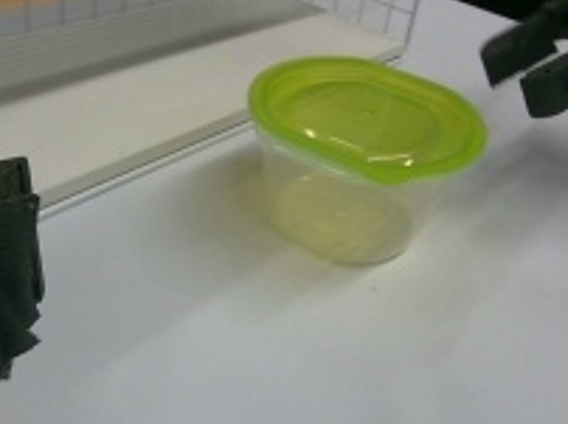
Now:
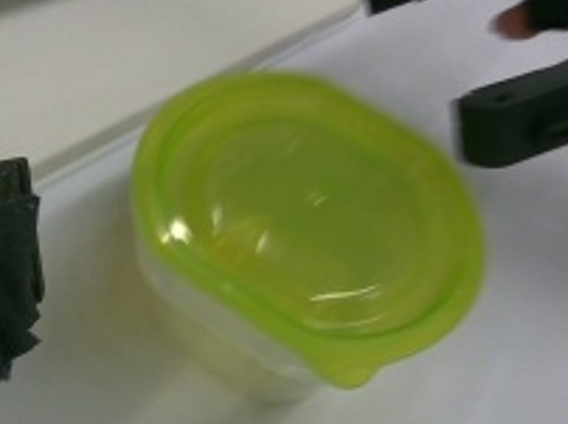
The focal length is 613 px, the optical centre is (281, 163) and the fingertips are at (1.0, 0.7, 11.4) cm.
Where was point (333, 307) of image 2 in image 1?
[385, 164]
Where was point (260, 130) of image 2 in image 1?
[327, 87]
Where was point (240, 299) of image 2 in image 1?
[324, 152]
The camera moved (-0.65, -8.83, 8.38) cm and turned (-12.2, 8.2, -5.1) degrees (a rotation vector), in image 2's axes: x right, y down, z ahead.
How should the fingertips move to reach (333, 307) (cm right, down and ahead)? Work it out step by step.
In image 1: (385, 164)
Lens distortion: small
Corrected for the turn = (385, 164) rotated by (12.2, -8.2, 5.1) degrees = (303, 38)
Parallax in y = 38 - 307 = -269 px
Pixels from centre = 38 - 163 = -125 px
Depth = (focal length × move down - pixels from centre × move ahead) / parallax = (613 × (-8.83) - (-125) × 8.38) / (-269) = (-5412.79 - (-1047.5)) / (-269) = -4365.29 / (-269) = 16.2 cm
Right of the camera = (x - centre x) × depth / focal length = (333 - 281) × 16.2 / 613 = 1.4 cm
Down from the camera = (y - centre y) × depth / focal length = (307 - 163) × 16.2 / 613 = 3.8 cm
Offset = (right, down, depth) - fingertips = (1.4, 3.8, 16.2) - (1.0, 0.7, 11.4) = (0.4, 3.1, 4.8) cm
If I closed now, would that point be between the fingertips? no
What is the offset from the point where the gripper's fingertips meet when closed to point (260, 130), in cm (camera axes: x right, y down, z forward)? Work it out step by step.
In image 1: (327, 87)
Lens distortion: small
Corrected for the turn = (327, 87) rotated by (12.2, -8.2, 5.1) degrees = (252, -50)
Parallax in y = -50 - 130 = -180 px
Pixels from centre = -50 - 163 = -213 px
Depth = (focal length × move down - pixels from centre × move ahead) / parallax = (613 × (-8.83) - (-213) × 8.38) / (-180) = (-5412.79 - (-1784.94)) / (-180) = -3627.85 / (-180) = 20.2 cm
Right of the camera = (x - centre x) × depth / focal length = (260 - 281) × 20.2 / 613 = -0.7 cm
Down from the camera = (y - centre y) × depth / focal length = (130 - 163) × 20.2 / 613 = -1.1 cm
Offset = (right, down, depth) - fingertips = (-0.7, -1.1, 20.2) - (1.0, 0.7, 11.4) = (-1.7, -1.8, 8.8) cm
If I closed now, would that point be between the fingertips? no
